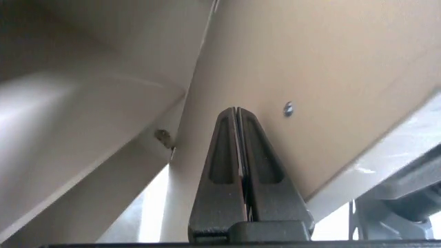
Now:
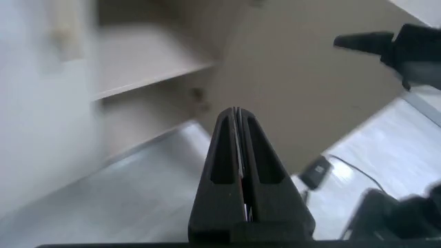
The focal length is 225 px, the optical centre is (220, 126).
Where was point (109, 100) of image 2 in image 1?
hidden
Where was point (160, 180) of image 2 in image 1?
out of view
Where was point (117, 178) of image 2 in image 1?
out of view
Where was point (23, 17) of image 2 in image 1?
out of view
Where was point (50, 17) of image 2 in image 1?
out of view
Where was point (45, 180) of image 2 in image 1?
out of view
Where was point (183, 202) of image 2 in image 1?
out of view
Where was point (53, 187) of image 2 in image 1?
out of view
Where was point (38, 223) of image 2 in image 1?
out of view
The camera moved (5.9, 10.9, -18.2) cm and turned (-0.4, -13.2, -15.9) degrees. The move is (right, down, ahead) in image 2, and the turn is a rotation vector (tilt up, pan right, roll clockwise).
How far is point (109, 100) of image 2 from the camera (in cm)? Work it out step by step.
In image 1: hidden, so can't triangulate
Depth ≈ 79.6 cm
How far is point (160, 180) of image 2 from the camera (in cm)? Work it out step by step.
In image 1: out of view, so can't triangulate
Depth ≈ 83.7 cm
